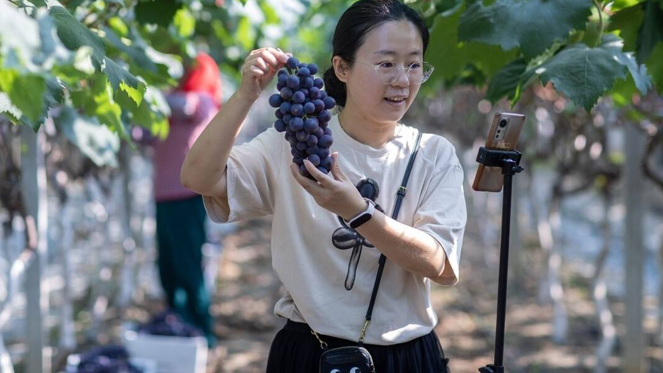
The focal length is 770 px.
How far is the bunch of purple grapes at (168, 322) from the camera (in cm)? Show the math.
Opposite edges: (134, 328), (202, 334)
True size across the view ≈ 39.8 cm
Size in the image = √((202 - 134)² + (334 - 328)²) = 68 px
Depth = focal length × true size / size in the image = 770 × 39.8 / 68 = 450.7 cm
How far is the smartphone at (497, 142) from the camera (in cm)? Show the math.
Opposite edges: (513, 112), (482, 191)
True size across the view ≈ 20.7 cm
Size in the image = √((513 - 482)² + (191 - 112)²) = 85 px
Depth = focal length × true size / size in the image = 770 × 20.7 / 85 = 187.5 cm
